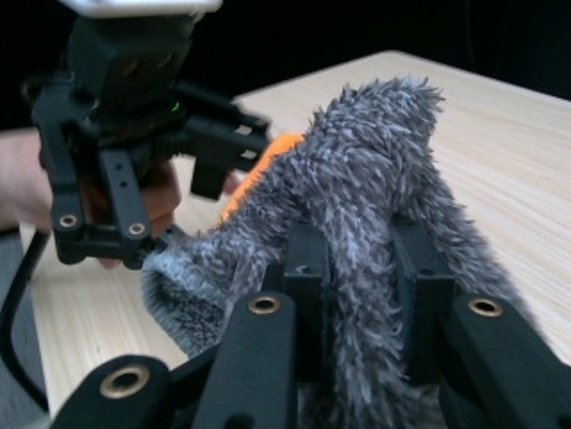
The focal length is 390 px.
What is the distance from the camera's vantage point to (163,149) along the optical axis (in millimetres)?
203

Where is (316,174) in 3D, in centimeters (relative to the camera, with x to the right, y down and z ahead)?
(0.7, -0.9, 9.0)

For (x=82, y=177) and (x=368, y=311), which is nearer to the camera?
(x=368, y=311)

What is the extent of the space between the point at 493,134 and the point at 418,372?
418 mm

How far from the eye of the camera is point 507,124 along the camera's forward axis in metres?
0.432

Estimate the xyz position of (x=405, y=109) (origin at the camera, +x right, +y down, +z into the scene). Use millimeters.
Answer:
(30, -26, 94)

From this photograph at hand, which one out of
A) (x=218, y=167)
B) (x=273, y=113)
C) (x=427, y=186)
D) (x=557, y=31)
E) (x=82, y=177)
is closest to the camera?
(x=427, y=186)

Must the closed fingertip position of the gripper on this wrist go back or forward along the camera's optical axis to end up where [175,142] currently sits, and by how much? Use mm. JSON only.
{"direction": "forward", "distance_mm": 91}

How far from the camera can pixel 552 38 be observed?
139.3 cm

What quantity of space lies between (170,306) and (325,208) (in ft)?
0.182

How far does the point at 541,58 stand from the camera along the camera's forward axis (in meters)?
1.434

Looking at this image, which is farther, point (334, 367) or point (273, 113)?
point (273, 113)

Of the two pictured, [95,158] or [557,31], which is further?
[557,31]

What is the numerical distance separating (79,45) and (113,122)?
0.033 m

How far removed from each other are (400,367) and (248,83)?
844 mm

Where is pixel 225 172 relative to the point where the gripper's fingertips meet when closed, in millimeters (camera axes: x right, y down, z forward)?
(-50, -30, 107)

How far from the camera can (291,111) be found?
52.1 cm

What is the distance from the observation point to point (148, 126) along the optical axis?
0.190 m

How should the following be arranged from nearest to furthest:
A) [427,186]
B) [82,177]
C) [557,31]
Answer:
[427,186], [82,177], [557,31]

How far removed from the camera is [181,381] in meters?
0.065

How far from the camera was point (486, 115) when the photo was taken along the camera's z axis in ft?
1.497

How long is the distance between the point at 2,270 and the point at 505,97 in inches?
62.60

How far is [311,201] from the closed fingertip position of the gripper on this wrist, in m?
0.025

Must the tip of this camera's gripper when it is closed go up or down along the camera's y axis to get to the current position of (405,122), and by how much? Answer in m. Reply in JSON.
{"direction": "up", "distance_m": 0.029}

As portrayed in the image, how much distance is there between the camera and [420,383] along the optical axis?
7.5 cm

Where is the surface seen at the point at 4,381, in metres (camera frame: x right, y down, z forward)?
(-0.715, 0.427, 1.040)

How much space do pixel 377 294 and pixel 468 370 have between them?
2.4 cm
